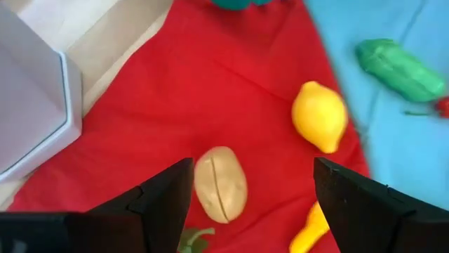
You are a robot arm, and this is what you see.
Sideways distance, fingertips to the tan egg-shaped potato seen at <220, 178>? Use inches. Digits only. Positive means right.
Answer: -0.6
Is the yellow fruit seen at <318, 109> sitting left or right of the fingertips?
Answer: right
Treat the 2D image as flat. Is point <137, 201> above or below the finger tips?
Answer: below
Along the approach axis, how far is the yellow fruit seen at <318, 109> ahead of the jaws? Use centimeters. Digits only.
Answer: 8.3
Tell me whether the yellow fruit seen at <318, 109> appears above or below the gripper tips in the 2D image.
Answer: above
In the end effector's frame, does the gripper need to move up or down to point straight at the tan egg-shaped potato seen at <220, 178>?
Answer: down
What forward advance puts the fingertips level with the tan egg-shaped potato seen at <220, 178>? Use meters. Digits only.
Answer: 0.041
